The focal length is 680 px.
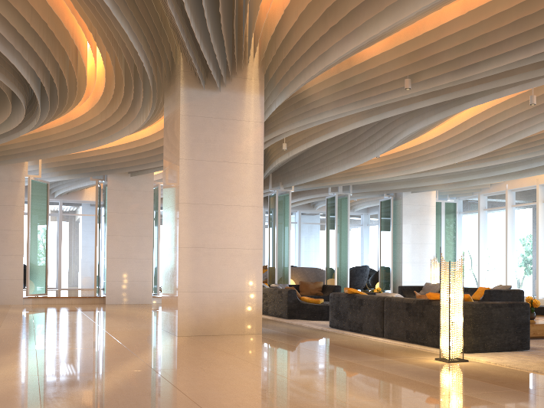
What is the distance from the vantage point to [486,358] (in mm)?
7006

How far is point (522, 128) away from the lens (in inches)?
494

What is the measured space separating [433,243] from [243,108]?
13527mm

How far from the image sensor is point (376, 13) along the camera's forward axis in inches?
281

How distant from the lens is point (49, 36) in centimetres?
902

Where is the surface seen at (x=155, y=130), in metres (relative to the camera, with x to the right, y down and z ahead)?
(-2.53, -1.58, 15.06)

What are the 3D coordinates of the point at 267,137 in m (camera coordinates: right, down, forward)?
(-0.08, -1.30, 13.48)

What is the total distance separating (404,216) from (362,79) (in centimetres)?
1216

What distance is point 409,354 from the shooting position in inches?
296

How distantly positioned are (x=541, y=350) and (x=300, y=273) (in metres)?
16.0

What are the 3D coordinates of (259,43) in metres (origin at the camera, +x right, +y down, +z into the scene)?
(-0.18, -2.35, 10.20)

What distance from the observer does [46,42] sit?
348 inches

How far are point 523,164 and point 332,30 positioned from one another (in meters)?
10.1

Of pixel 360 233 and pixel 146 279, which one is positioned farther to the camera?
pixel 360 233

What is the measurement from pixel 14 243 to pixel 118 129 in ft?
21.9

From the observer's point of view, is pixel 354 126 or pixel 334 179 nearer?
pixel 354 126

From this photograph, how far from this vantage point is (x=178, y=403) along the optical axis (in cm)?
463

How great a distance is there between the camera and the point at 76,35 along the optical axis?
937 cm

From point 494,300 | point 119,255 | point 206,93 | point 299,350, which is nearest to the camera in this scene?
point 299,350

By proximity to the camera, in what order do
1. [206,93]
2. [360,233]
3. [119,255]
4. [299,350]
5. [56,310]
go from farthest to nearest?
[360,233]
[119,255]
[56,310]
[206,93]
[299,350]

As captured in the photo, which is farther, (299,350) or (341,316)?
(341,316)

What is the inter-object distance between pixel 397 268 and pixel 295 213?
25.4 feet

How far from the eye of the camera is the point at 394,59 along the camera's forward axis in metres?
9.60
